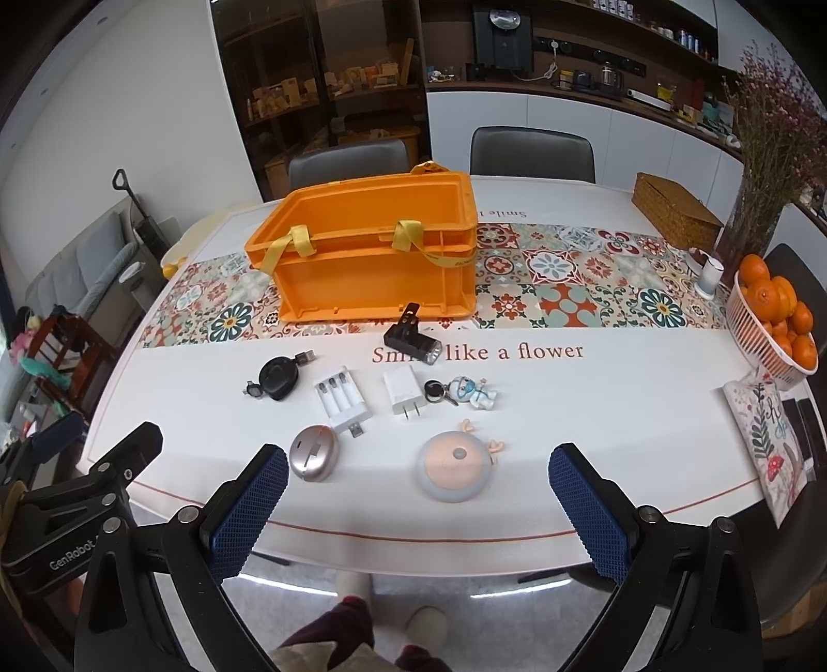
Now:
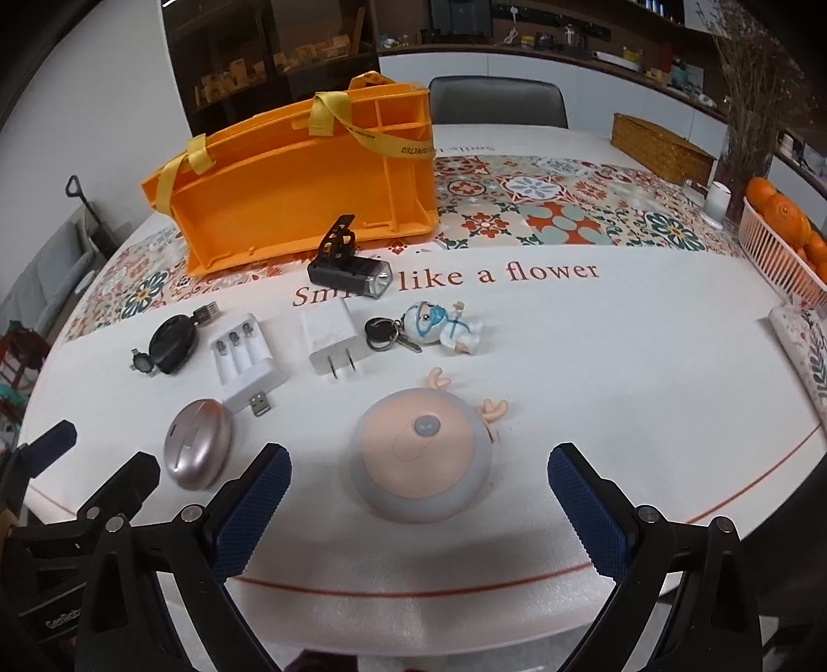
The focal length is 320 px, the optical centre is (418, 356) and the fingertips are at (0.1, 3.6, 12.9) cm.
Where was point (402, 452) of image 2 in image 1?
[446, 466]
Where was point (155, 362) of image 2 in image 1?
[267, 391]
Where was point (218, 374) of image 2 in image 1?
[324, 408]
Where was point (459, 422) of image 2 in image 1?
[476, 453]
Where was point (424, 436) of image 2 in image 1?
[458, 459]
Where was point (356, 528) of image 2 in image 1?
[416, 504]
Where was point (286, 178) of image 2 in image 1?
[369, 268]
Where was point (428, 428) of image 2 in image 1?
[460, 454]
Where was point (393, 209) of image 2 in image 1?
[444, 297]
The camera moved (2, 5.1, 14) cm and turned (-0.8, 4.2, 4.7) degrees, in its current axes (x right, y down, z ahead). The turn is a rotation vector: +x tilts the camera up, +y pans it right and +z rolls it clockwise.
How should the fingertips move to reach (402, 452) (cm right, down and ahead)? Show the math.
Match in image 1: (446, 466)
Lens distortion: too large to triangulate
Estimated depth ≈ 14.0 cm
Right of the camera ≈ -0.7 cm
Down from the camera ≈ 4.4 cm
Offset = (right, down, depth) - fingertips = (-0.7, 4.4, 14.0) - (0.1, 3.6, 12.9) = (-0.8, 0.8, 1.1) cm
Would the fingertips close on that exact spot? maybe
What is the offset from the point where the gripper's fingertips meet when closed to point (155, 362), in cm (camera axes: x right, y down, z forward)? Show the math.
Match in image 1: (267, 391)
Lens distortion: too large to triangulate
Estimated depth ≈ 20.7 cm
Right of the camera ≈ -22.8 cm
Down from the camera ≈ 0.5 cm
Offset = (right, down, depth) - fingertips = (-22.8, 0.5, 20.7) - (0.1, 3.6, 12.9) = (-22.9, -3.1, 7.8) cm
Would the fingertips close on that exact spot? no
